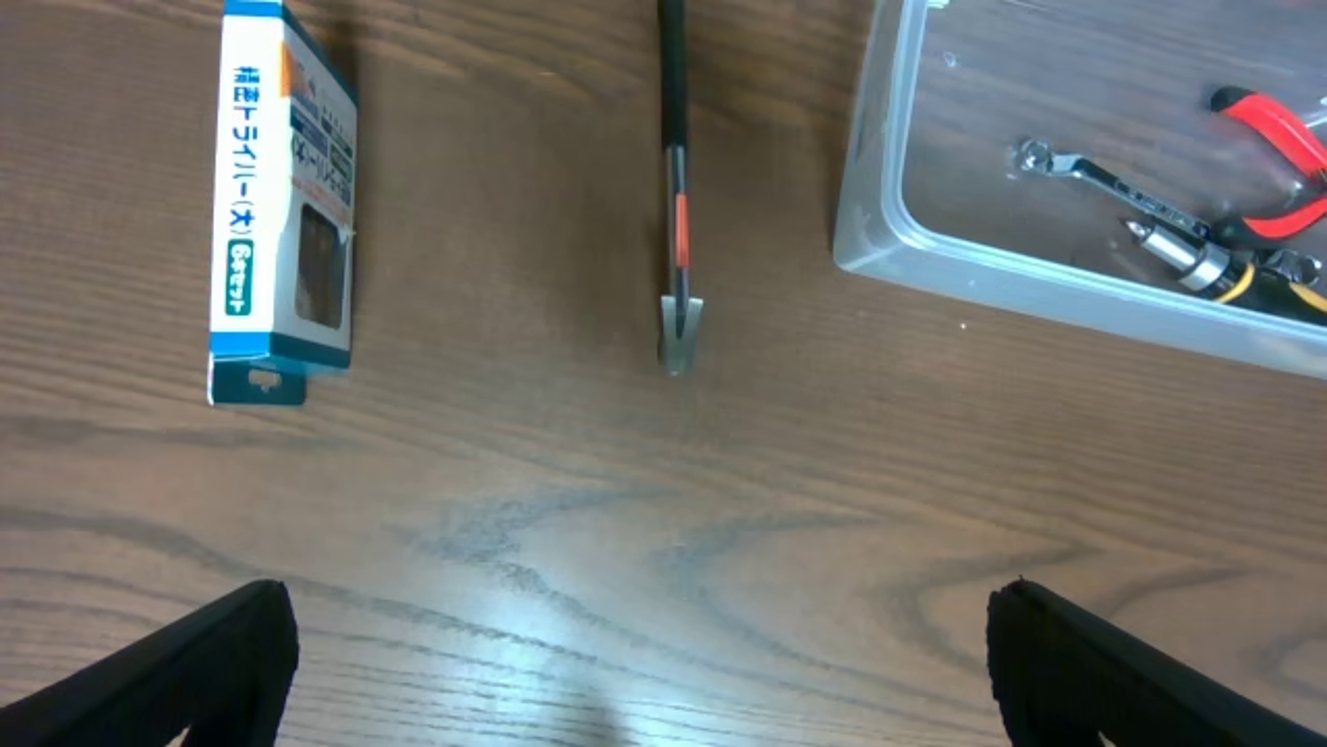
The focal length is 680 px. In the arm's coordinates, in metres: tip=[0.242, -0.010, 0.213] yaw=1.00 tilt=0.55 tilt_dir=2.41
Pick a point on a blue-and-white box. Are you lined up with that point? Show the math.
Blue-and-white box: at (283, 218)
Spot straight below the gripper: (619, 487)
Offset right in the image ~ -0.124 m
Offset up in the image ~ 0.101 m
Image right, in the arm's axes = (cos(yaw), sin(yaw)) = (cos(1.00), sin(1.00)) = (0.540, 0.841)
Image up, in the arm's axes = (-sin(yaw), cos(yaw)) = (-0.841, 0.540)
Move = offset right * image right + offset up * image up = -0.124 * (0.540, 0.841) + 0.101 * (-0.841, 0.540) = (-0.152, -0.050) m
Target = tip + move = (0.242, -0.010) + (-0.152, -0.050) = (0.090, -0.060) m
Length of the move = sqrt((-0.152)**2 + (-0.050)**2) = 0.160 m
Lined up (within 0.02 m)? 0.160 >= 0.02, so no
